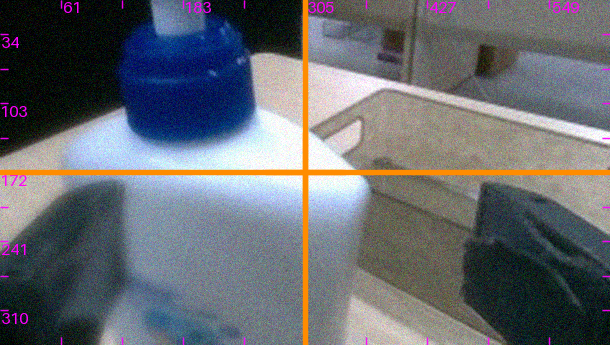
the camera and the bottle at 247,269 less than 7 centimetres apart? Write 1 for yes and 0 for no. 0
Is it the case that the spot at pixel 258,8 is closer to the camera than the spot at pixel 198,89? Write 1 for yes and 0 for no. 0
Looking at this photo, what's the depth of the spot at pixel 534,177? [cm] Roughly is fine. Somewhere near 43 centimetres.
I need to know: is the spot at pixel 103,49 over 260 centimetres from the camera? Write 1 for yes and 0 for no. 0
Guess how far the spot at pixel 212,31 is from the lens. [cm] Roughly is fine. Maybe 13 centimetres.
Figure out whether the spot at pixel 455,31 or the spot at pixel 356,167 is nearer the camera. Pretty sure it's the spot at pixel 356,167.
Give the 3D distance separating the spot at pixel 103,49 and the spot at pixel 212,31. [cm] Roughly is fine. My estimate is 142 centimetres.
